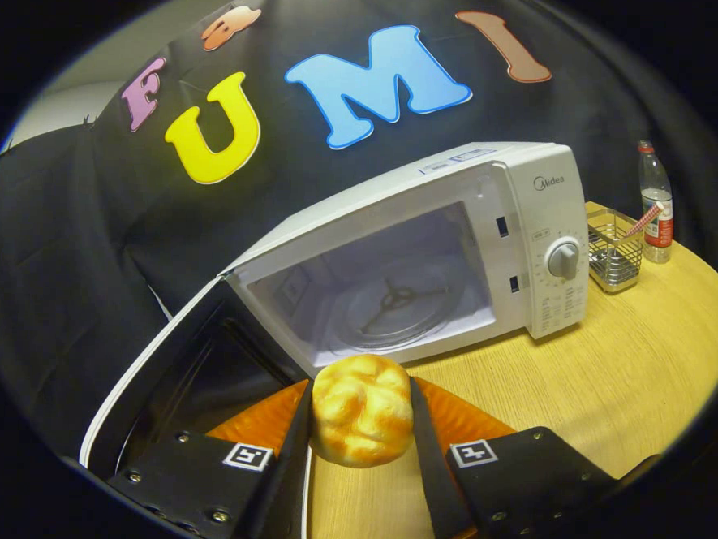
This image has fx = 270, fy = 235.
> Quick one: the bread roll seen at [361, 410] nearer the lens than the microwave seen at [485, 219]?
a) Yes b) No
a)
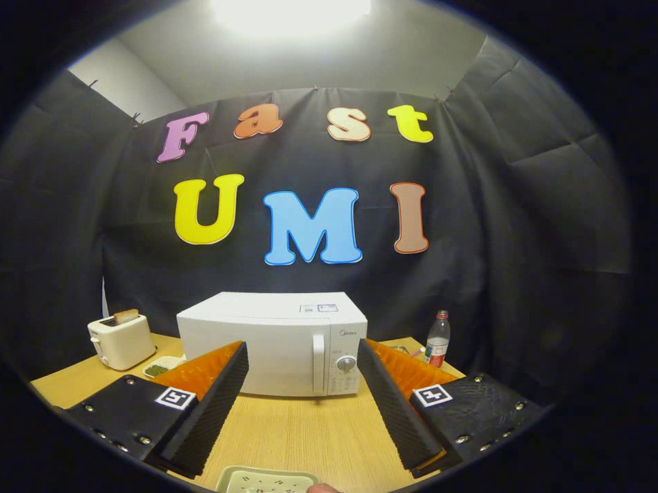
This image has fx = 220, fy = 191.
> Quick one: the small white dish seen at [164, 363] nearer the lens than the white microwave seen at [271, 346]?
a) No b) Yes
a)
